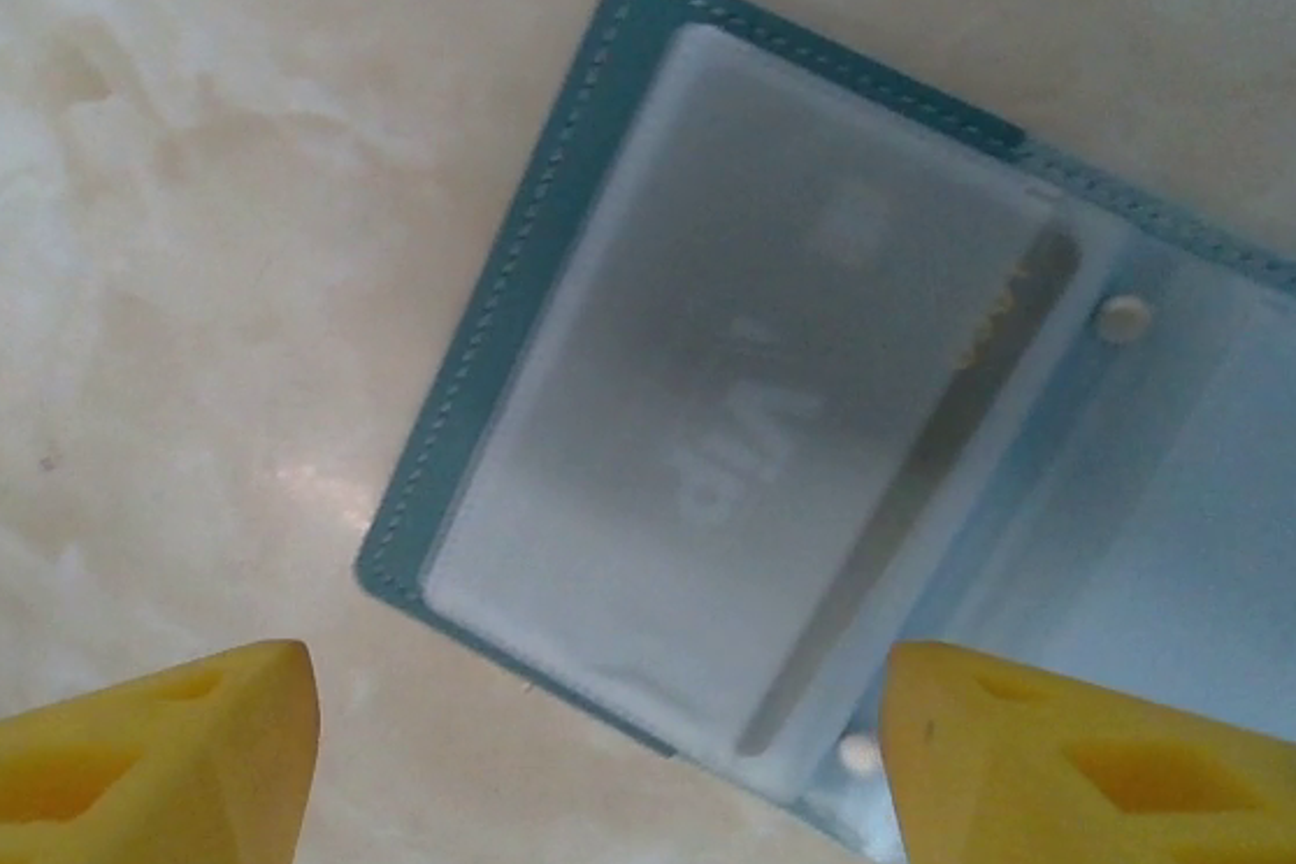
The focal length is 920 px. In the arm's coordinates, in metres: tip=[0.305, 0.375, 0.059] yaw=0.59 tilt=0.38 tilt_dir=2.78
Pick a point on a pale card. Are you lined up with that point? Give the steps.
Pale card: at (735, 449)
Spot straight below the gripper: (660, 550)
Error right in the image ≈ 0.011 m
Error up in the image ≈ 0.016 m
Image right, in the arm's axes = (cos(yaw), sin(yaw)) = (cos(0.59), sin(0.59)) = (0.831, 0.556)
Image up, in the arm's axes = (-sin(yaw), cos(yaw)) = (-0.556, 0.831)
Move = error right * image right + error up * image up = 0.011 * (0.831, 0.556) + 0.016 * (-0.556, 0.831) = (0.000, 0.019) m
Target = tip + move = (0.305, 0.375) + (0.000, 0.019) = (0.305, 0.394) m
Distance to move = sqrt(0.000^2 + 0.019^2) = 0.019 m
Lined up (within 0.02 m)? 0.019 < 0.02, so yes
